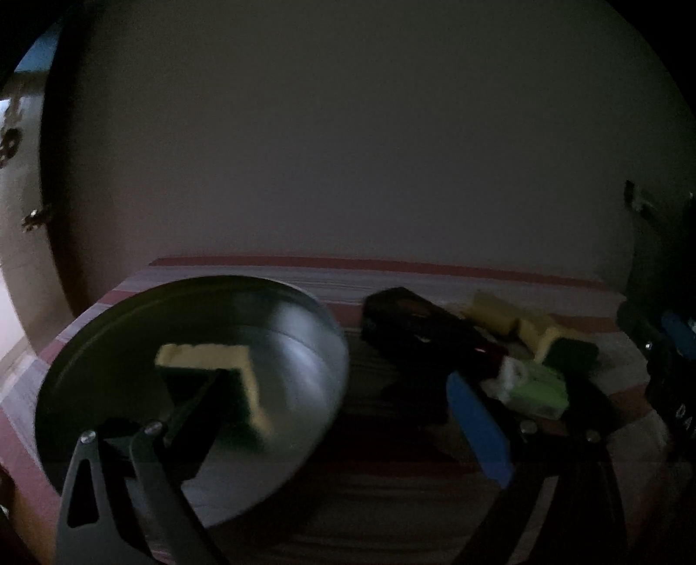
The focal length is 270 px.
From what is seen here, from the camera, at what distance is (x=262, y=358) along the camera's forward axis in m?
0.242

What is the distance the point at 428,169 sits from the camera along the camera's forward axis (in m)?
0.482

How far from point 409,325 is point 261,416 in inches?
5.65

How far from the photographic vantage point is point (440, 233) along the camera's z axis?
1.758 feet

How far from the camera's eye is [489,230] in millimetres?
525

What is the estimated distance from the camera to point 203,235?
0.563m

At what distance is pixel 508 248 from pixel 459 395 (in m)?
0.568

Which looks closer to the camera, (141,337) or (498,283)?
(141,337)

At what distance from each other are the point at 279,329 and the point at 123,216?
66.9cm

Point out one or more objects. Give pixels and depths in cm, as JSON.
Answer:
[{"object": "metal bowl", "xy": [300, 347], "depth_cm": 24.1}, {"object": "green-and-white packet", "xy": [535, 386], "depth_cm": 17.8}, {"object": "yellow-and-green sponge", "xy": [217, 360], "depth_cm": 16.2}, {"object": "striped cloth", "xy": [391, 499], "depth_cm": 13.0}, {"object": "black box", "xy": [417, 321], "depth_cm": 22.7}]

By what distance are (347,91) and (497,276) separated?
479 millimetres

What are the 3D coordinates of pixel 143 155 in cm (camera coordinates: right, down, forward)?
(-50.3, -34.3, 46.6)

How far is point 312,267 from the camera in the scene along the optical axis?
50.3cm

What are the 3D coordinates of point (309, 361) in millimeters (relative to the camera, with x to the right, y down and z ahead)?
(-31, 61, 230)

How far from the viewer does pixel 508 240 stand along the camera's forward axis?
1.736 ft

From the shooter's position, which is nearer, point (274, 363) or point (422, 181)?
point (274, 363)

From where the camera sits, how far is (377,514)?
0.397 ft

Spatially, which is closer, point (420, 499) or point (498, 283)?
point (420, 499)
